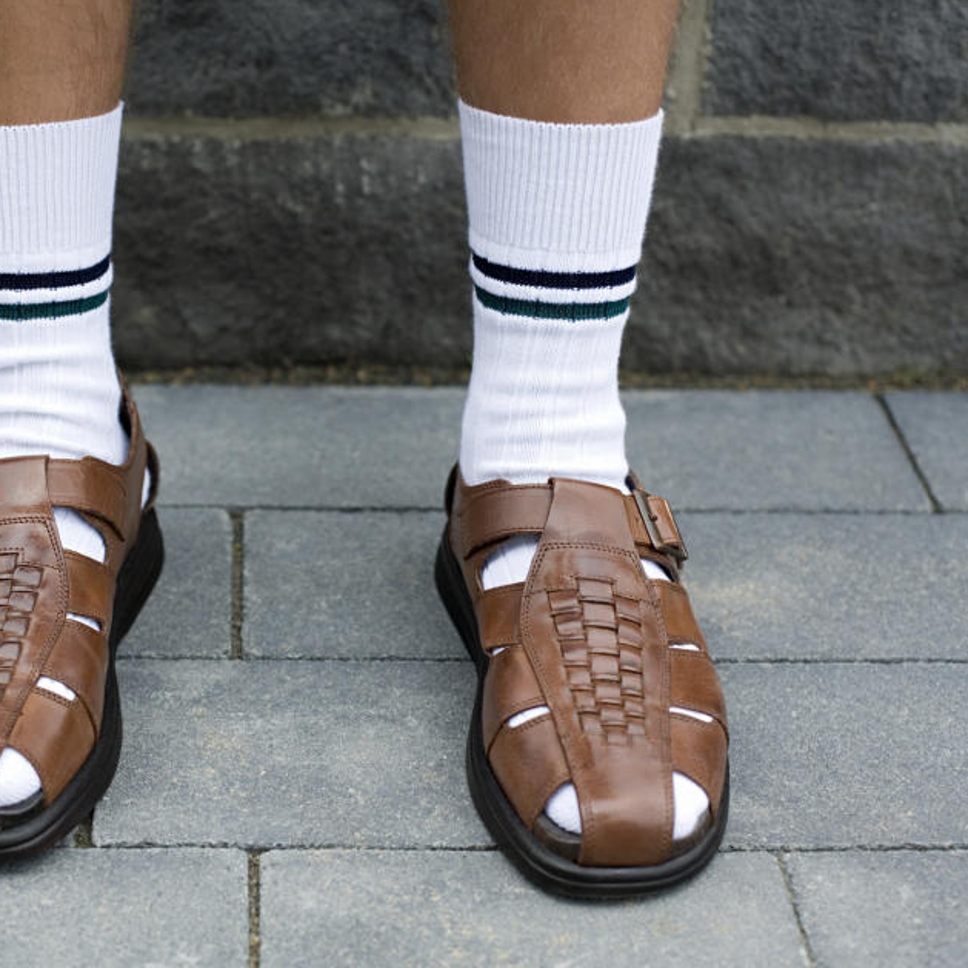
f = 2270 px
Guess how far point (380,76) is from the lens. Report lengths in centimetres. about 141.7 cm
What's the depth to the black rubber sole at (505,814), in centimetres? about 106.5 cm
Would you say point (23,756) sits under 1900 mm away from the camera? yes
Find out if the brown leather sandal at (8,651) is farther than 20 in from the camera yes
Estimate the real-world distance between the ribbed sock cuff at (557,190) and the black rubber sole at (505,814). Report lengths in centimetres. about 30.2 cm
